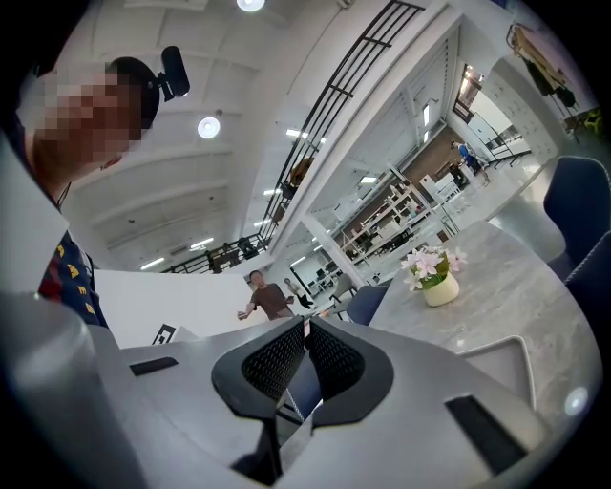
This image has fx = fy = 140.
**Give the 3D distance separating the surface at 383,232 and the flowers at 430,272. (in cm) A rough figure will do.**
230

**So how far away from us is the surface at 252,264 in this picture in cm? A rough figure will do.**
451

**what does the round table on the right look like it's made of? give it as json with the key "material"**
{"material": "marble or marble-look stone"}

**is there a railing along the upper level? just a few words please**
yes, a black one

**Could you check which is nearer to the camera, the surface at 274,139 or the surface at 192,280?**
surface at 192,280

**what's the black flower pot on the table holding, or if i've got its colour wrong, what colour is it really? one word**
cream

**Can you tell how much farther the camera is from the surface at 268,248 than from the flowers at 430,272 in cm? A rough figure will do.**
462

